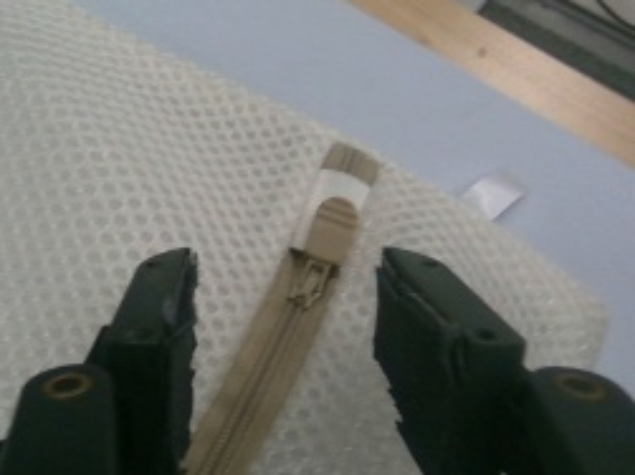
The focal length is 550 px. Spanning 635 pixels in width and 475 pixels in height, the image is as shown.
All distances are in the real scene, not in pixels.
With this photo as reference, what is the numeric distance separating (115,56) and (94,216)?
0.051m

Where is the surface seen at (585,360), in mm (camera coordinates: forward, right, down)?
(131, 59, 28)

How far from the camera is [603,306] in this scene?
0.145 meters

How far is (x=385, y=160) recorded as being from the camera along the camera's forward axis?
0.148 m

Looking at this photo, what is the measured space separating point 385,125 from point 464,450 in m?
0.107

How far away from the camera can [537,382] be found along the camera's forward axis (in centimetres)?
7.1

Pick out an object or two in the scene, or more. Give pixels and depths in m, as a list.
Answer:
- small white tag [492,193]: 0.160 m

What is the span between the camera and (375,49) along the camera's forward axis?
0.583ft

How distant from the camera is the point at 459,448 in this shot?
0.075 metres

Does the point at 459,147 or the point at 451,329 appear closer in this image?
the point at 451,329

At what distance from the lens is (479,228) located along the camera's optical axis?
0.472 feet

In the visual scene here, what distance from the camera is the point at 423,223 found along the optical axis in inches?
5.55

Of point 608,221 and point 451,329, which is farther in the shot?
point 608,221

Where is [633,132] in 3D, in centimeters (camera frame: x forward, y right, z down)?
(22.0, 11.4, -3.8)

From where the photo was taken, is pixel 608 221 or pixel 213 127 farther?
pixel 608 221

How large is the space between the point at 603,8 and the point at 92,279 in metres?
1.448

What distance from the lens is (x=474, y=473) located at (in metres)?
0.076
